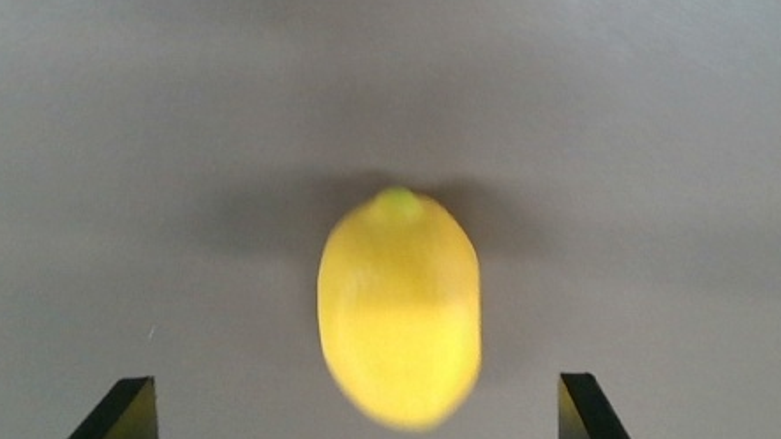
Edge to edge, how wide is the lemon? (in cm) Reply in plain English. Answer: Looks like 5.5 cm.
please estimate depth for the lemon
(in cm) Reply in plain English. Answer: About 22.6 cm from the camera.
How long is it, the lemon? (in cm) Reply in plain English. Answer: Roughly 8.8 cm at its longest.
